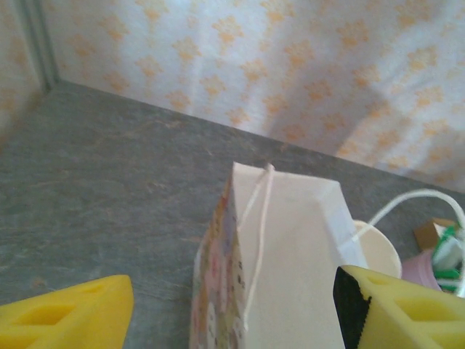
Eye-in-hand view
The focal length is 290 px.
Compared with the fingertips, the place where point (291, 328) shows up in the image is lower.
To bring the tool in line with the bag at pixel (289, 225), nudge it right.
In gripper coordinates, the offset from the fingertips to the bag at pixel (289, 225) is 0.073 m right, 0.146 m down and 0.233 m forward.
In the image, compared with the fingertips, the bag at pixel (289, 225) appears higher.
